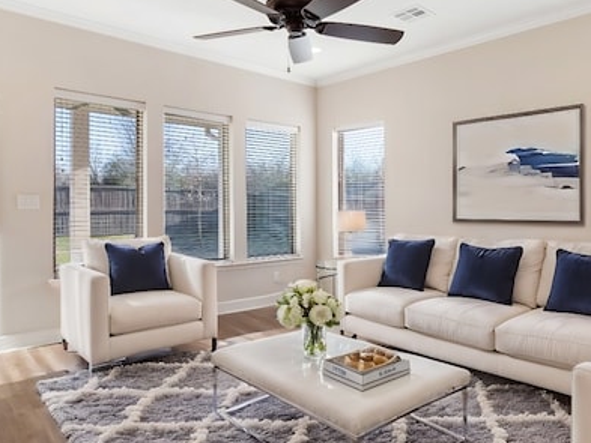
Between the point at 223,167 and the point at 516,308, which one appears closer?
the point at 516,308

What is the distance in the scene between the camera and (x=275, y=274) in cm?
550

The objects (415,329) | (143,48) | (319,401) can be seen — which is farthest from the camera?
(143,48)

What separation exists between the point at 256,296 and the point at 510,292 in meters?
2.84

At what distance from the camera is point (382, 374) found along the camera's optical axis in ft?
6.81

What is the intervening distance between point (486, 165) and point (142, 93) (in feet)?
10.7

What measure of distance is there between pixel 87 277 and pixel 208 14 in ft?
7.48

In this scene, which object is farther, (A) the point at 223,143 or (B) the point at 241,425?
(A) the point at 223,143

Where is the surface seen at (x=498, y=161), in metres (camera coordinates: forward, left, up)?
(4.10, -1.80, 0.53)

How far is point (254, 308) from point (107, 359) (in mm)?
2245

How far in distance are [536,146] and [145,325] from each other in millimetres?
3418

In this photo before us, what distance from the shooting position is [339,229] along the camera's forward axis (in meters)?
4.89

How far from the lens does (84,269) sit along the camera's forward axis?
339 centimetres

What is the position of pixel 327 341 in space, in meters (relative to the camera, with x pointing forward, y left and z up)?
(2.70, -0.18, -0.70)

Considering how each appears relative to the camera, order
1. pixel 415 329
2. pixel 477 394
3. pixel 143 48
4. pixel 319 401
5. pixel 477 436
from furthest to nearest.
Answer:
pixel 143 48 → pixel 415 329 → pixel 477 394 → pixel 477 436 → pixel 319 401

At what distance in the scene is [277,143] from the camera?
5595 mm

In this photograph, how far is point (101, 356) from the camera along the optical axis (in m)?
3.14

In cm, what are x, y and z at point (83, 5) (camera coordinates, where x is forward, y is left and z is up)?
(374, 168, 172)

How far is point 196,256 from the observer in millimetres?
5006

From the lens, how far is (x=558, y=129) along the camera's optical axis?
12.3 ft

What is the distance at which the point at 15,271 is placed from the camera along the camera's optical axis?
3.81 meters

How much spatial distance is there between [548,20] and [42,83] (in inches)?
165

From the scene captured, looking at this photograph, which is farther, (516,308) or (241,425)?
(516,308)
